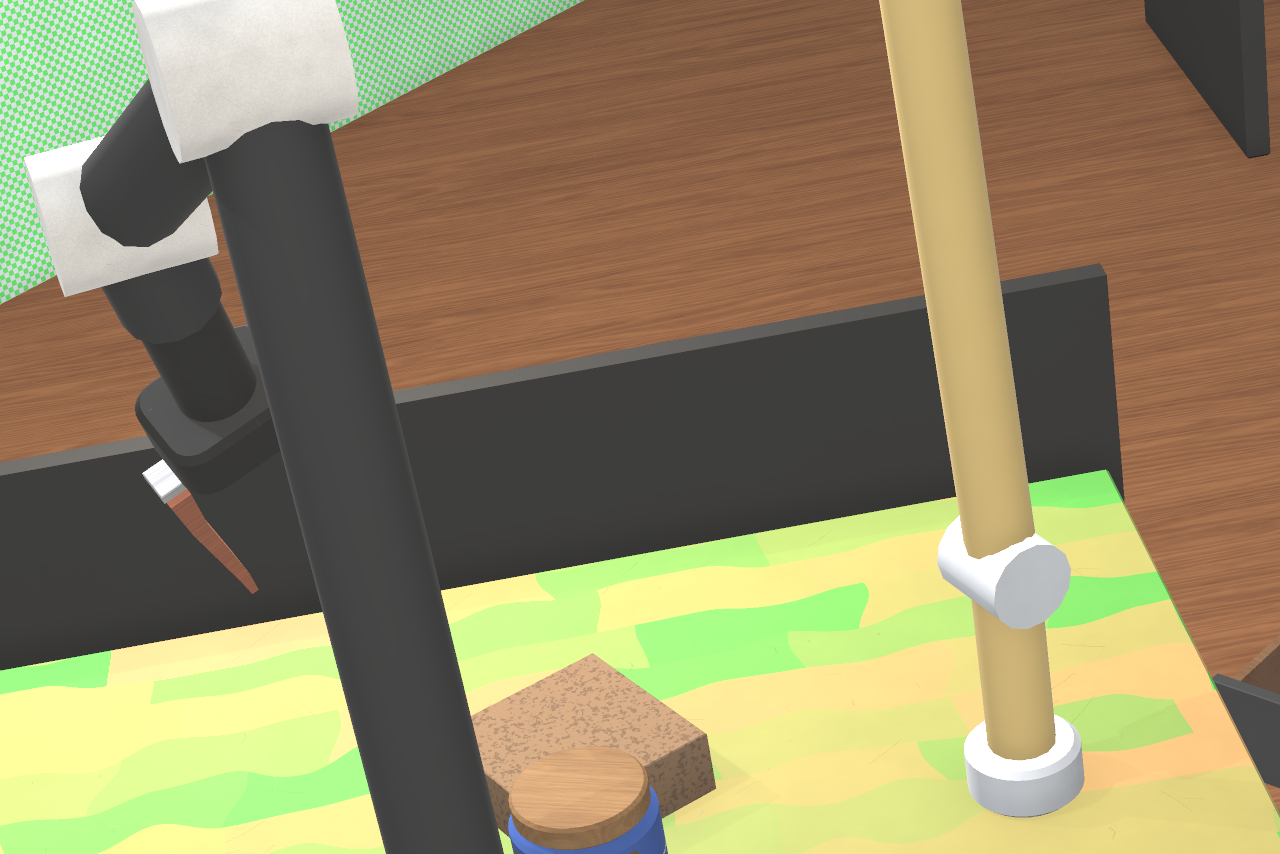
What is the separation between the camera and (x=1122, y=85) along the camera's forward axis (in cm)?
414.9

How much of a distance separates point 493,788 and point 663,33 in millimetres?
3050

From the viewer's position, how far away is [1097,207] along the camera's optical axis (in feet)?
12.468

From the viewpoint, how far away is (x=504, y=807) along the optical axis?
1713 mm

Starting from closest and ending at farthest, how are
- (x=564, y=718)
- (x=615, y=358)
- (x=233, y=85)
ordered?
1. (x=233, y=85)
2. (x=564, y=718)
3. (x=615, y=358)

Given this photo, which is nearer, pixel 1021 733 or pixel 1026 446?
pixel 1021 733

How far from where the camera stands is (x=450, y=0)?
15.080 ft

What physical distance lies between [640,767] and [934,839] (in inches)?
9.15

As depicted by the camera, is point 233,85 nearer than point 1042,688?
Yes

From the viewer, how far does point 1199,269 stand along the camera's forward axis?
359.4cm

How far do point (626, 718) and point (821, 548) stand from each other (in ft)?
0.921

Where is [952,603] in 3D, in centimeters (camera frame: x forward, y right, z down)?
(188.1, 21.4, 12.1)

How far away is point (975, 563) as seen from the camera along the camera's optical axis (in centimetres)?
159.7

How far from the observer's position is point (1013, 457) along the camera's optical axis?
5.121ft

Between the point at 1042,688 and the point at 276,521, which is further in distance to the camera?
the point at 276,521

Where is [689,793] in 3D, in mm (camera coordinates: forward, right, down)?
(1726, 31, 231)

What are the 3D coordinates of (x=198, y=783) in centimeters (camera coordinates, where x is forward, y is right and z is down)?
(183.2, -29.5, 23.8)

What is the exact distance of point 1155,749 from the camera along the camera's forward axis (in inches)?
67.16

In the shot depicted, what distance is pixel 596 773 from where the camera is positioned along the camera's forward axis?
60.11 inches

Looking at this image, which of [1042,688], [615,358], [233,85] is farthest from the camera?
[615,358]

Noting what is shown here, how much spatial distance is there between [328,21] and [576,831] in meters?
0.607

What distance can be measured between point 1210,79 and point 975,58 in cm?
46.0

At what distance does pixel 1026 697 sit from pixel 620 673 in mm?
287
